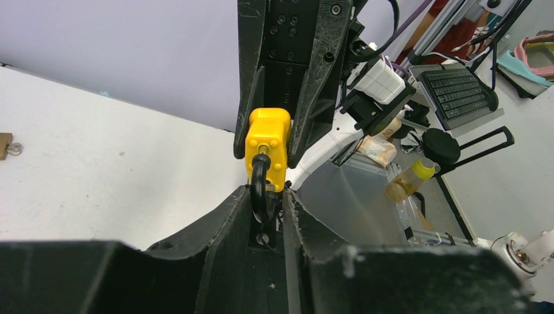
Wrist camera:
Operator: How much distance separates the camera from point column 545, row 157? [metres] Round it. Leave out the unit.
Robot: 1.83
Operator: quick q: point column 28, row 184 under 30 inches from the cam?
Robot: yes
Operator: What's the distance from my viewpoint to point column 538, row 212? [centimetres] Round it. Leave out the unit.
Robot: 181
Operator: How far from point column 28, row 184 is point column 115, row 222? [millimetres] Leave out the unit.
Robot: 185
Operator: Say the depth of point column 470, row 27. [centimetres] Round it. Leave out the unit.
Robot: 61
